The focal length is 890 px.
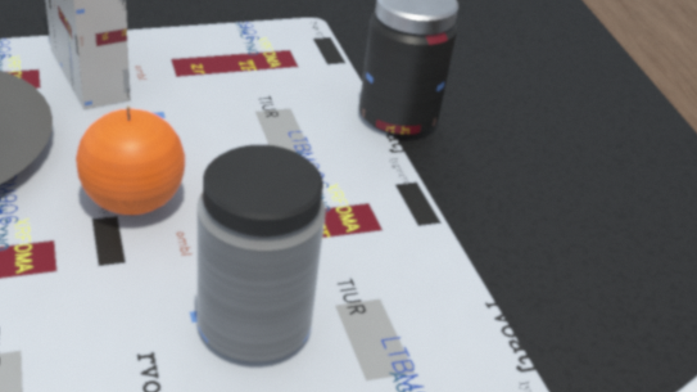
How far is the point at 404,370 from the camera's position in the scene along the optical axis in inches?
20.35

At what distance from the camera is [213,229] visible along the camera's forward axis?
1.489 ft

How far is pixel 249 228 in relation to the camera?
1.452ft

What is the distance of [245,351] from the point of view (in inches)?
19.50

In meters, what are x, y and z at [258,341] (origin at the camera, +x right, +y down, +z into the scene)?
(-0.050, 0.080, 0.490)

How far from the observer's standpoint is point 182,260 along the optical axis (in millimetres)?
566

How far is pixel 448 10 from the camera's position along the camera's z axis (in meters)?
0.65

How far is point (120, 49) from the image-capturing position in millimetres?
669

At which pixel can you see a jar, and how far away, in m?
(408, 57), 0.653 m

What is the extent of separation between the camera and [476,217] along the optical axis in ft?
2.09
